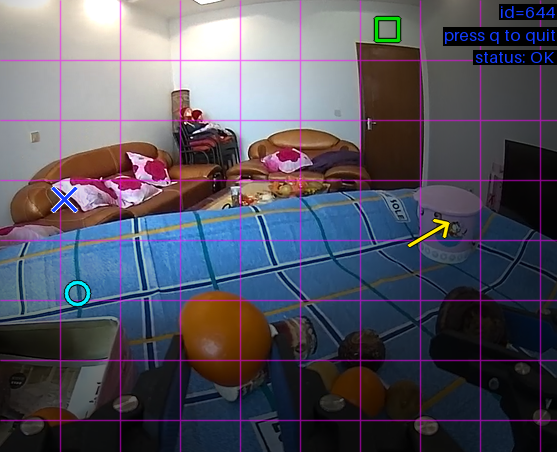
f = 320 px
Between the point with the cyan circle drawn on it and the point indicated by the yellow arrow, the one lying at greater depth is the point indicated by the yellow arrow.
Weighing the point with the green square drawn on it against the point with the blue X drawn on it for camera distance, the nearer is the point with the blue X drawn on it.
